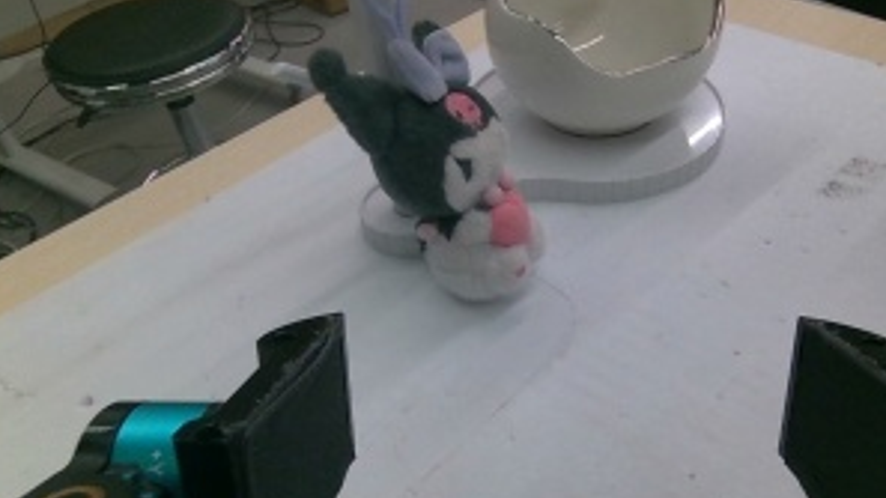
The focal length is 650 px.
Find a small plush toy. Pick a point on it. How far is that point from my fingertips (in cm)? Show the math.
Where the fingertips would meet: pixel (559, 368), depth ≈ 11.4 cm
Small plush toy: pixel (422, 123), depth ≈ 26.6 cm
Ahead = object depth - fingertip depth = 26.6 - 11.4 = 15.2 cm
Right of the fingertips ≈ -4.3 cm
Down from the fingertips ≈ -9.0 cm
Straight-line distance = √(ahead² + right² + down²) = √(15.2² + (-4.3)² + (-9.0)²) = 18.2 cm
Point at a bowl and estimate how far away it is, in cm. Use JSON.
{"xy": [604, 34], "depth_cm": 41.6}
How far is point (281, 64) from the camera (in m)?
1.71
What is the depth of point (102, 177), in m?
1.53
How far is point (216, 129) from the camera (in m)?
1.63
